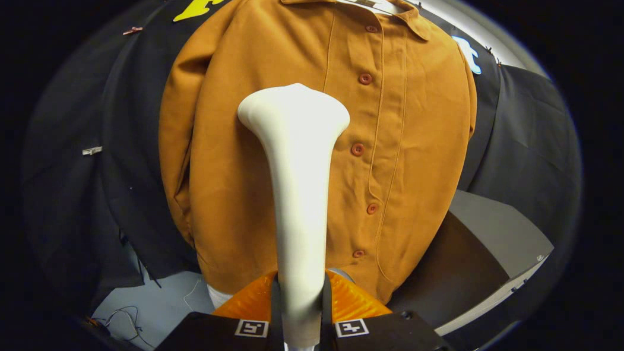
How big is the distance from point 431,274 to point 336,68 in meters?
0.344

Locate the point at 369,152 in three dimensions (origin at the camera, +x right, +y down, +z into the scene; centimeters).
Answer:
(6.5, -3.0, 21.3)

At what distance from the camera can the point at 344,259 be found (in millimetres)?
247

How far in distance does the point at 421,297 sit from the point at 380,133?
0.288m

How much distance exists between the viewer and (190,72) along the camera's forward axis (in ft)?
0.533

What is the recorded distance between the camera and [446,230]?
0.224m

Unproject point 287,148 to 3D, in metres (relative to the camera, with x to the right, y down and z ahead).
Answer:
(-0.016, -0.021, 0.127)

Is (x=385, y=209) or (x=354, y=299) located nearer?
(x=354, y=299)

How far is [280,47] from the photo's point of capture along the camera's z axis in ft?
0.560

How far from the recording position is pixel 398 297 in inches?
10.28

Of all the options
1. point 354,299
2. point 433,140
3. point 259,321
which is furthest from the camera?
point 433,140

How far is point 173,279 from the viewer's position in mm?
866

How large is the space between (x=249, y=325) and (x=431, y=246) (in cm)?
29.1

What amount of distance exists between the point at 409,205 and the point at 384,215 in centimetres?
3.9

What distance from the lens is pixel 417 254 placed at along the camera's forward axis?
0.245 m

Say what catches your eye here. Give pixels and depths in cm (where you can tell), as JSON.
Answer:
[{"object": "black cloth wall", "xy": [73, 177]}, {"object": "grey panel", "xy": [499, 235]}, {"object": "white garment steamer", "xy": [295, 206], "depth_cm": 11.7}, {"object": "thin dark cable", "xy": [124, 322]}, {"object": "mustard-brown shirt", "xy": [252, 146], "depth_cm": 19.7}]

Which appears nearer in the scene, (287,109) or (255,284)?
(255,284)

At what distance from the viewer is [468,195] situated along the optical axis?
0.348 metres
